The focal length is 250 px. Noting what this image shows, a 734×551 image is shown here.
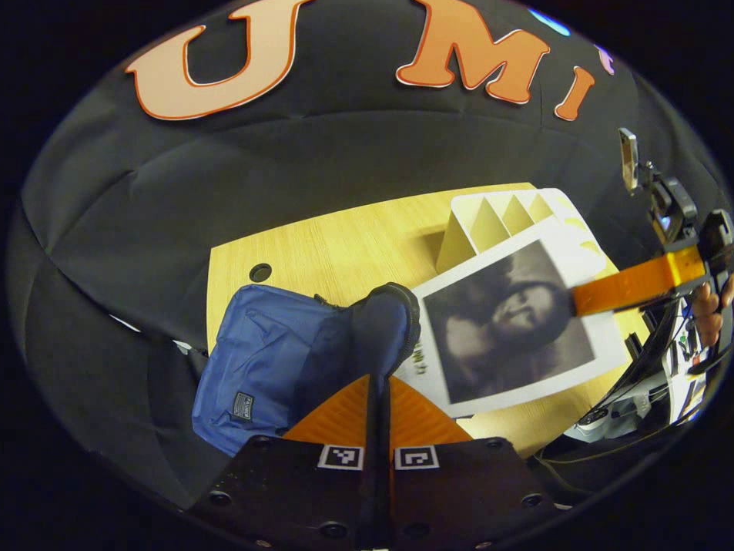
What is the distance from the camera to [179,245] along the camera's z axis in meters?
0.494

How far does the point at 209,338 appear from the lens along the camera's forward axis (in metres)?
0.460

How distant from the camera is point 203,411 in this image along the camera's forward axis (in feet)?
0.807

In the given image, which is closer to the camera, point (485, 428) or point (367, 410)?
point (367, 410)

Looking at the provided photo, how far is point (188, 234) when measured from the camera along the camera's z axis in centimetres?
50.1

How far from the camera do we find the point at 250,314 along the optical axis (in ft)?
1.202

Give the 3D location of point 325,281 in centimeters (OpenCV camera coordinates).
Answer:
(-9.2, 1.5, 53.8)

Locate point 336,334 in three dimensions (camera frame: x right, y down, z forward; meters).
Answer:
(-0.046, 0.101, 0.364)

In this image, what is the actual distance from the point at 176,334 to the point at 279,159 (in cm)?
66.7

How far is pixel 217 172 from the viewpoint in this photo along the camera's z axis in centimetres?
40.1

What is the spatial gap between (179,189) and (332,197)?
1.232 feet

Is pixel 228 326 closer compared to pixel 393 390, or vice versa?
pixel 393 390

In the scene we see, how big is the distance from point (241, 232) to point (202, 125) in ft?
1.177

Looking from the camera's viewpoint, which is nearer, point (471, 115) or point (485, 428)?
point (485, 428)

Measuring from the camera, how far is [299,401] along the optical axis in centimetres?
29.6

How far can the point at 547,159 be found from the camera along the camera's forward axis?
542mm

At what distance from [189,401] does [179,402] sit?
0.048 m

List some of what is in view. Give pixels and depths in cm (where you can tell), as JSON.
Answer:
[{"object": "dark photo cover", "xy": [512, 330]}, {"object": "blue schoolbag", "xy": [266, 360], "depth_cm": 32.8}, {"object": "wooden table", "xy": [326, 252], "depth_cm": 58.7}]
